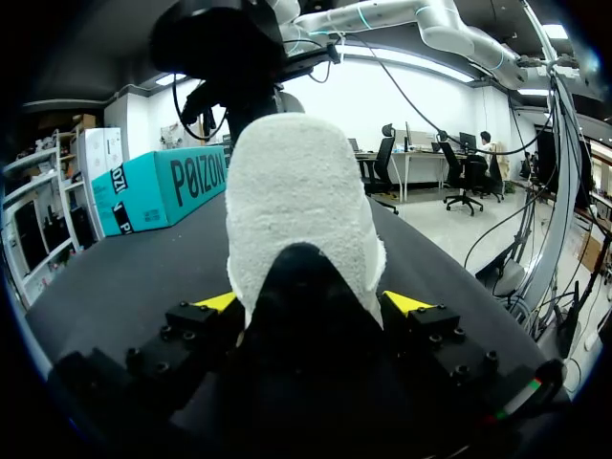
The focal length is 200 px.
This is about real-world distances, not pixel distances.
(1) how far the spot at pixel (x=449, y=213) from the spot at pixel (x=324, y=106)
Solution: 2.43 meters
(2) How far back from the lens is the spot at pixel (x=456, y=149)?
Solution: 3.03 meters
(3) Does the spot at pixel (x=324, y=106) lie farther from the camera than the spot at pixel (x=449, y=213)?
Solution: yes
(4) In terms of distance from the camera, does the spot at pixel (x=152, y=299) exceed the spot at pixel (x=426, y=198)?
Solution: no
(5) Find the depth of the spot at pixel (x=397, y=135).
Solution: 2.85 meters
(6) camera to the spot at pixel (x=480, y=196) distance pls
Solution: 2.73 meters
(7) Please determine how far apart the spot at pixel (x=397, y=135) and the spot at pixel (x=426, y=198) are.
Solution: 1.15 meters
